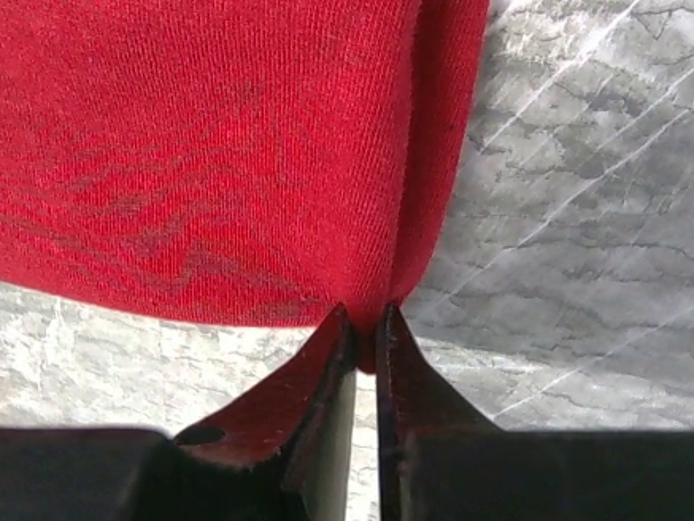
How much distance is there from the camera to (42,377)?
0.768 feet

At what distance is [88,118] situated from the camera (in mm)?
138

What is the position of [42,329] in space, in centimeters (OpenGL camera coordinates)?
(-10.0, -2.3, -21.2)

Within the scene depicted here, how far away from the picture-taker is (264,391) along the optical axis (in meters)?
0.095

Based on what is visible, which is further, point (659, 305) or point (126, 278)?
point (126, 278)

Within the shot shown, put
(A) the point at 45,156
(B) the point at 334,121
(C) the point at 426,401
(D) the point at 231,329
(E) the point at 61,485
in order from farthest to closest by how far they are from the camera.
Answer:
(D) the point at 231,329
(A) the point at 45,156
(B) the point at 334,121
(C) the point at 426,401
(E) the point at 61,485

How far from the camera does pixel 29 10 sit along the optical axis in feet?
0.395

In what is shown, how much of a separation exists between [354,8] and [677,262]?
76 mm

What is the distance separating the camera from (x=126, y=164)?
144mm

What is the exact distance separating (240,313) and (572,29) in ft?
0.346

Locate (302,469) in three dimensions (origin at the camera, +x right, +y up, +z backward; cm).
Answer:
(-0.6, -2.8, -8.4)

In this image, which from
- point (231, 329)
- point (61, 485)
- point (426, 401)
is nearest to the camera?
point (61, 485)

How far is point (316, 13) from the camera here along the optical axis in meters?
0.103

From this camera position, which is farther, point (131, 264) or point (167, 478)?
point (131, 264)

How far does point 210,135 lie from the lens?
13.0 cm

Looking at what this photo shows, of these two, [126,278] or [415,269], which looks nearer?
[415,269]

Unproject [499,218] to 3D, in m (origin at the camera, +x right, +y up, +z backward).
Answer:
(0.030, 0.008, -0.122)

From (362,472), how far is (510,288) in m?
0.098

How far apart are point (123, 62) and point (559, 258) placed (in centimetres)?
9.4

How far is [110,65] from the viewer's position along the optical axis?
0.409 feet

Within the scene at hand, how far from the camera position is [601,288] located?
0.125 meters

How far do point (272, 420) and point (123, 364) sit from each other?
0.142 metres

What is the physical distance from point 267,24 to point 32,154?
77 millimetres
